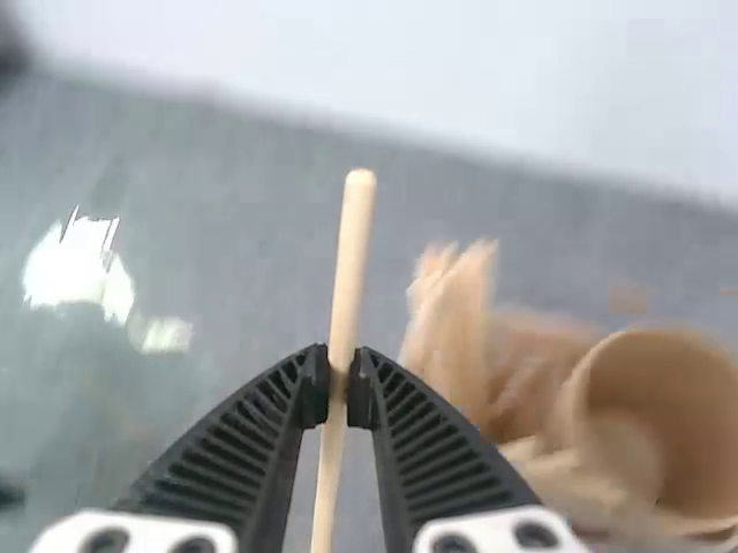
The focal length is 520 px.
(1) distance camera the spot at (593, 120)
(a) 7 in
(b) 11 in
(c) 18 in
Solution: (c) 18 in
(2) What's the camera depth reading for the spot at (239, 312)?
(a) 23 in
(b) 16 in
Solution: (b) 16 in
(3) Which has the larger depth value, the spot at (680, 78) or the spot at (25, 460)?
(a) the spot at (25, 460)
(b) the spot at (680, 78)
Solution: (b) the spot at (680, 78)
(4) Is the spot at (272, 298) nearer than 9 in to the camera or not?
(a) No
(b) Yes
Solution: (a) No
